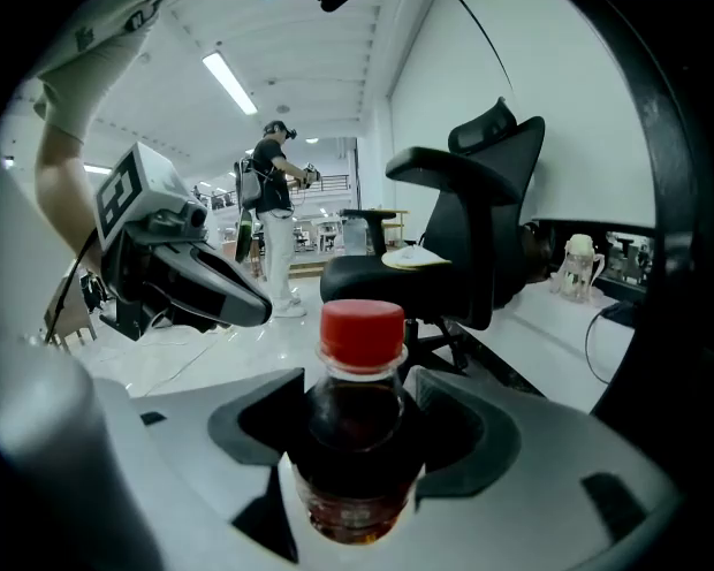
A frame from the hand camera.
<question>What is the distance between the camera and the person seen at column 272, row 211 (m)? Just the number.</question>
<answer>1.09</answer>
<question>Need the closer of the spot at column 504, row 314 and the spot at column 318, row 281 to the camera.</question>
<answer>spot at column 504, row 314</answer>
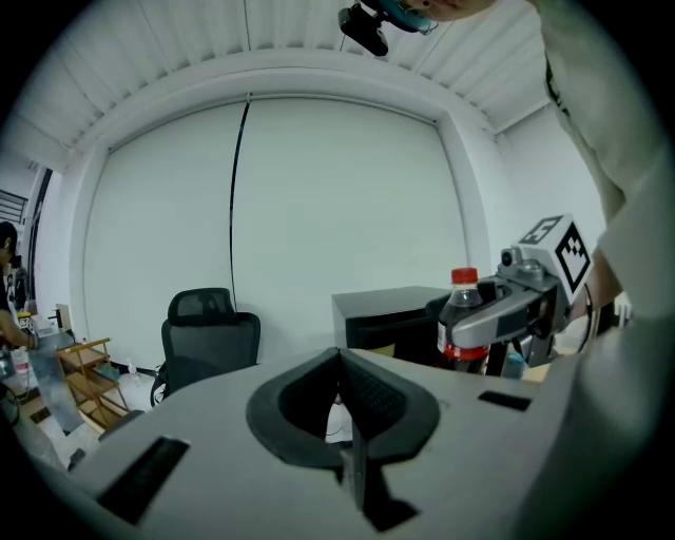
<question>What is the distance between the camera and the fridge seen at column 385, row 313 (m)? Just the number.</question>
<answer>0.29</answer>
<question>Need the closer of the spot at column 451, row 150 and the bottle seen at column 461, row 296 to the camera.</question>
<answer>bottle seen at column 461, row 296</answer>
